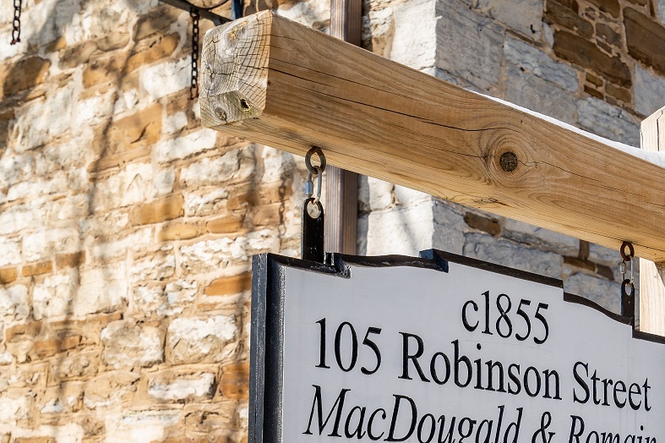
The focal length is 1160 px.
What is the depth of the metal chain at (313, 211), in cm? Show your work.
Edge pixels: (314, 146), (312, 261)
Physical size ~ 16.2 cm
Apparent size = sqrt((314 - 312)**2 + (261 - 146)**2) = 115 px
Depth = focal length * physical size / apparent size = 1160 * 16.2 / 115 = 163.4 cm
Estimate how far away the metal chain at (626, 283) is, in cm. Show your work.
Edge pixels: (626, 240), (628, 322)
Physical size ~ 14.6 cm
Apparent size = sqrt((628 - 626)**2 + (322 - 240)**2) = 82 px
Depth = focal length * physical size / apparent size = 1160 * 14.6 / 82 = 206.5 cm
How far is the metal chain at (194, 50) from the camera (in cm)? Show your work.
Edge pixels: (195, 11), (194, 98)
Physical size ~ 29.7 cm
Apparent size = sqrt((195 - 194)**2 + (98 - 11)**2) = 87 px
Depth = focal length * physical size / apparent size = 1160 * 29.7 / 87 = 396.0 cm
